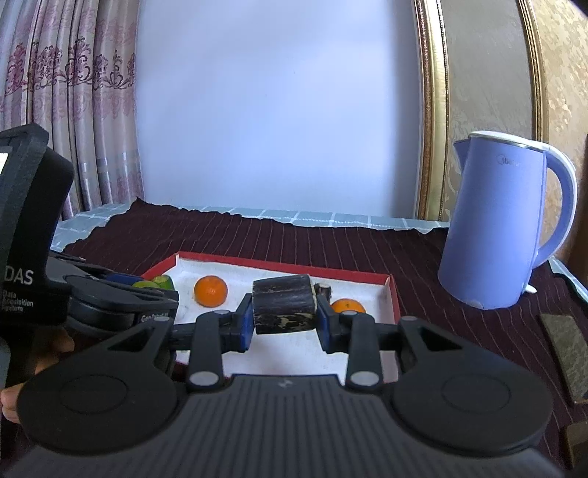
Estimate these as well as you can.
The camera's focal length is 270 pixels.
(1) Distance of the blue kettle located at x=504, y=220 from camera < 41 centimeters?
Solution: Yes
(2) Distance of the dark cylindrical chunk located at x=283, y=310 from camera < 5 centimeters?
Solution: No
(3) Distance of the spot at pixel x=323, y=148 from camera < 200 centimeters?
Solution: Yes
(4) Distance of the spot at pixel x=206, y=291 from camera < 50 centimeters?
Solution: Yes
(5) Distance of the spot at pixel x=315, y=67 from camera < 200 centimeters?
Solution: Yes
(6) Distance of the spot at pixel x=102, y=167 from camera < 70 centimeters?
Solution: No
